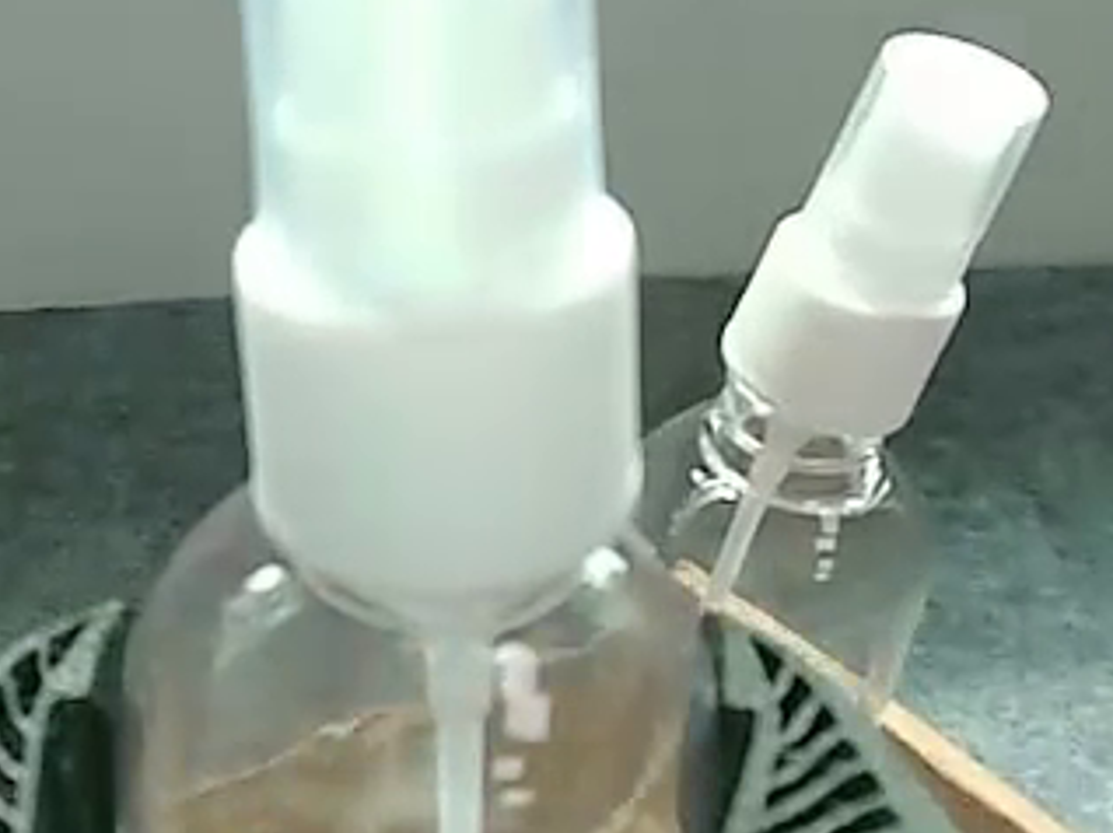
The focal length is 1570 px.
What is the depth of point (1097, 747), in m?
0.293
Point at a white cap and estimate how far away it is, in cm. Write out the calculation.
Pixel: (852, 299)
Endpoints: (791, 424), (979, 48)
Size in the image = sqrt((979 - 791)^2 + (424 - 48)^2) = 420 px
Real size: about 4.6 cm
Distance from the camera = focal length * real size / size in the image = 1570 * 4.6 / 420 = 17.2 cm
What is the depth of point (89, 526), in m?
0.323
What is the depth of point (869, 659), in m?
0.202
